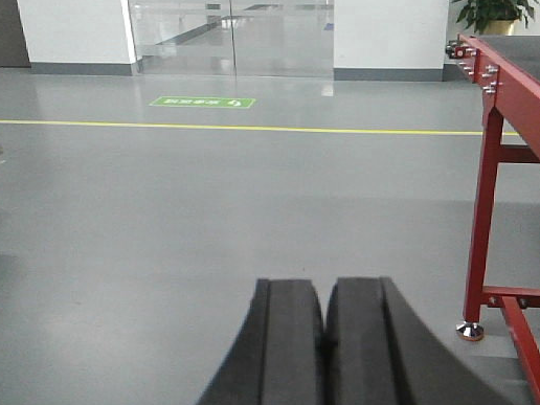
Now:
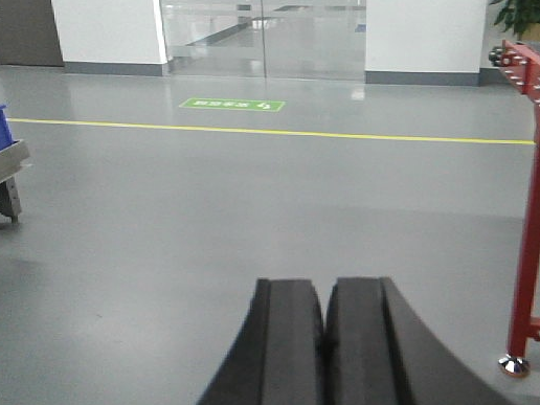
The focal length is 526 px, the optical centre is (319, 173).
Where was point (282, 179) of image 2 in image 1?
[253, 172]
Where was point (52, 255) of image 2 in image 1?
[29, 249]
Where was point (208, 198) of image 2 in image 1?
[182, 191]
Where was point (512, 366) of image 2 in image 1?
[468, 331]
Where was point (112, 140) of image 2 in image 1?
[83, 138]
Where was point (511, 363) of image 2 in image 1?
[467, 329]
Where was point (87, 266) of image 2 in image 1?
[64, 257]
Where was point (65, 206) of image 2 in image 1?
[39, 202]
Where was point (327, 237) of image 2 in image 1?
[297, 224]
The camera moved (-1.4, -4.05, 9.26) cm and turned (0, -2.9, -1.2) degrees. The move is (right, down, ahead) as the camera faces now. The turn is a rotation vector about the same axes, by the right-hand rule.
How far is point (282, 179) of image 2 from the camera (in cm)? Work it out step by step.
In image 1: (253, 172)
Lens distortion: small
Corrected for the turn = (253, 172) rotated by (0, 2.9, 1.2) degrees = (280, 171)
Disparity in y = 171 - 179 = -8 px, too small to triangulate
Depth by eye ≈ 252.6 cm
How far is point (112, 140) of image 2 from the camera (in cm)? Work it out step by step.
In image 1: (83, 138)
Lens distortion: small
Corrected for the turn = (83, 138) rotated by (0, 2.9, 1.2) degrees = (115, 134)
Disparity in y = 134 - 140 = -6 px, too small to triangulate
Depth by eye ≈ 306.9 cm
